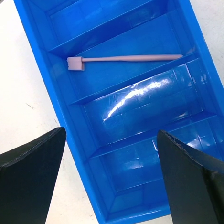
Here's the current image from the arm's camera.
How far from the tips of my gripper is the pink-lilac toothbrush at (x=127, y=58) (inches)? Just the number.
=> 6.9
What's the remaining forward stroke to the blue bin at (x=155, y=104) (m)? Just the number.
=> 0.117
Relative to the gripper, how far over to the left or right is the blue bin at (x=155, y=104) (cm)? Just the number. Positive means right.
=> 6.6
